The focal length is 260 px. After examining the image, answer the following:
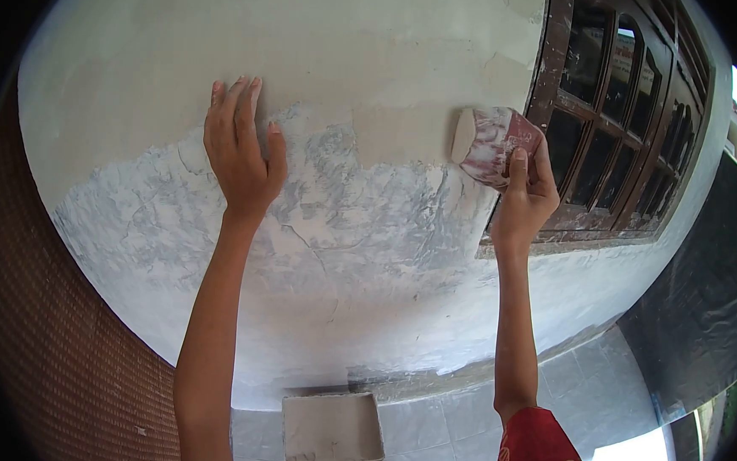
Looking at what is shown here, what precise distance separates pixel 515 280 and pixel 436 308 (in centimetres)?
31.3

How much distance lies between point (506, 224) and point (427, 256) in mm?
192

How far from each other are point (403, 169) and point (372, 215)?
79mm

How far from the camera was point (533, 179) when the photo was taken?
255 millimetres

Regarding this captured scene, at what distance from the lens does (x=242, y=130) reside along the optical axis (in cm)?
21.7

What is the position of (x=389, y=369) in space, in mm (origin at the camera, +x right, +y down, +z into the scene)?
(70, 482, 809)

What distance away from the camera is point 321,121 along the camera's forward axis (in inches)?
10.48

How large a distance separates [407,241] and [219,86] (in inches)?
13.01

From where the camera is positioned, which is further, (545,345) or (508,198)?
(545,345)

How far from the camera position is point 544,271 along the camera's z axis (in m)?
0.529

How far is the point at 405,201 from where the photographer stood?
351 millimetres

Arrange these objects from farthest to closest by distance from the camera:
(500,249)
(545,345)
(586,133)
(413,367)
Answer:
(545,345)
(413,367)
(586,133)
(500,249)

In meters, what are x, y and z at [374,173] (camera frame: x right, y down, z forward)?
(0.007, -0.070, 0.318)

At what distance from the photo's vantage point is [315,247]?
384mm

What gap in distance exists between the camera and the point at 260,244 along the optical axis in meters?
0.369

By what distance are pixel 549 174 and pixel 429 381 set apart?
3.438 feet

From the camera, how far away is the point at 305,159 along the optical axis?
11.50 inches

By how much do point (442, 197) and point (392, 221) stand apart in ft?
0.258

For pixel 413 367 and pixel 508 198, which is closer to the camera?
pixel 508 198

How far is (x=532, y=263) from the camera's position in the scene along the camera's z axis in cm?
49.0

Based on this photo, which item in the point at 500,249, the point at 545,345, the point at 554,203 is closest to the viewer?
the point at 554,203

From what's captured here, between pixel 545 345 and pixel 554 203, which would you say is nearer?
pixel 554 203

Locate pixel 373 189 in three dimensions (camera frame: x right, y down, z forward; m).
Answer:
(0.006, -0.053, 0.333)
